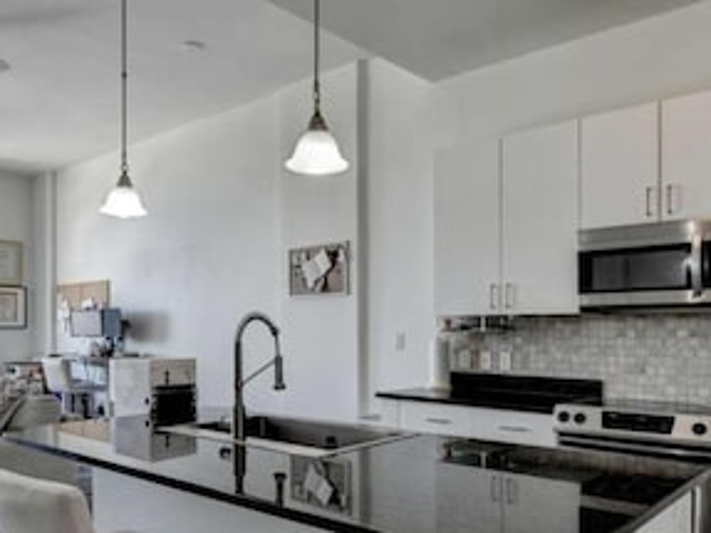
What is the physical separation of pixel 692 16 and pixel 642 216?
3.36 feet

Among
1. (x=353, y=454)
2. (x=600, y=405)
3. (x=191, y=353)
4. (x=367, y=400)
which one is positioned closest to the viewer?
(x=353, y=454)

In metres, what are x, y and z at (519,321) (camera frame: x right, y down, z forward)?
(0.95, 0.35, 4.23)

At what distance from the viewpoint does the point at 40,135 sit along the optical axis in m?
6.49

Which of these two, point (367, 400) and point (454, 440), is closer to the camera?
point (454, 440)

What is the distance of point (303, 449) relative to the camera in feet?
6.98

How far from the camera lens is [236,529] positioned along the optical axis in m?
2.00

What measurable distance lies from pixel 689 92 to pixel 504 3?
1.01 m

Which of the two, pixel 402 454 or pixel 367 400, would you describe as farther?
pixel 367 400

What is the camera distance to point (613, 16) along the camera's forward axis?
3742mm

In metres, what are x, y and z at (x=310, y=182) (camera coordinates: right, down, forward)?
(-0.37, -0.61, 5.22)

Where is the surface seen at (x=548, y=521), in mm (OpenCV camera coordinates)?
(381, 520, 1387)

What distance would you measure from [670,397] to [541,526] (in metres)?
2.64

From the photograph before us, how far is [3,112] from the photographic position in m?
5.82

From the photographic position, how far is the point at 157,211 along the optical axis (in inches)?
260

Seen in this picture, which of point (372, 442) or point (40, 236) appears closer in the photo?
point (372, 442)

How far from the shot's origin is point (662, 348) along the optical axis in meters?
3.73

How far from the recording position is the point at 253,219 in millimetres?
5778

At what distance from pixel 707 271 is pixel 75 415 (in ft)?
19.4

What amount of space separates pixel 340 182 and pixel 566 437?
2493 millimetres

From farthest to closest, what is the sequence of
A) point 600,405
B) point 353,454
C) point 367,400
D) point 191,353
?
1. point 191,353
2. point 367,400
3. point 600,405
4. point 353,454

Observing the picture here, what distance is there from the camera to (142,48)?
459 centimetres

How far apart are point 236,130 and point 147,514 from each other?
4.23m
